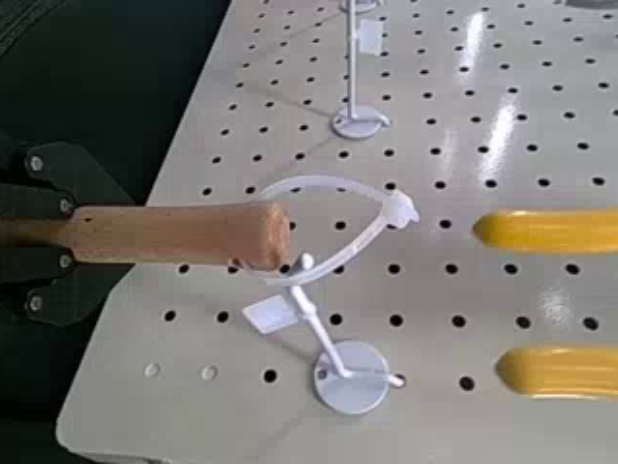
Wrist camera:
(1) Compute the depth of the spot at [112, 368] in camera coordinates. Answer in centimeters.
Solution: 20.2
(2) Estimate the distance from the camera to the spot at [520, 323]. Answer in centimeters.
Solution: 19.5
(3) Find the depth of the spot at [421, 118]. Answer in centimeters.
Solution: 28.3
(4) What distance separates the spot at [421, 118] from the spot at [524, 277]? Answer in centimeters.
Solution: 13.0
